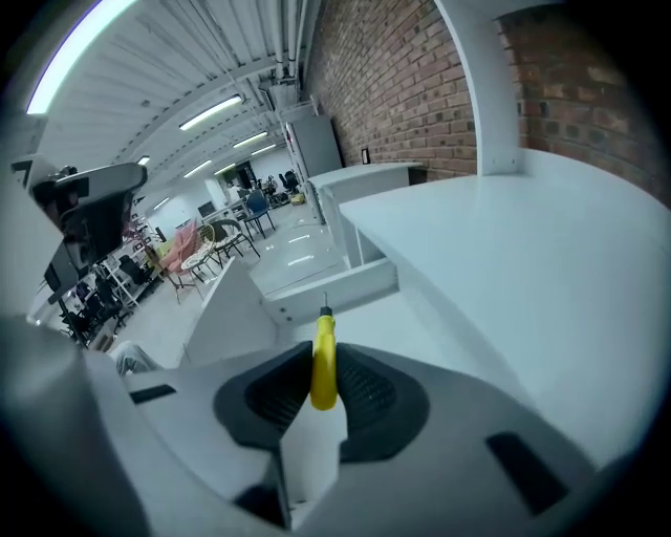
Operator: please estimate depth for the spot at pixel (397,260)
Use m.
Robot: 0.129 m
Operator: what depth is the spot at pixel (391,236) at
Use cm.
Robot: 14.7 cm
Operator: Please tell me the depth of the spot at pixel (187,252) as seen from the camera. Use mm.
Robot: 1785 mm
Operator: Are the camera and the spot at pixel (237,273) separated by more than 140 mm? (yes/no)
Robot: yes
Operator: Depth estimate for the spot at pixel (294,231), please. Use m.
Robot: 2.607 m
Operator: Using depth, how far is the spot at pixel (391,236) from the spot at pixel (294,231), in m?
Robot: 2.607 m
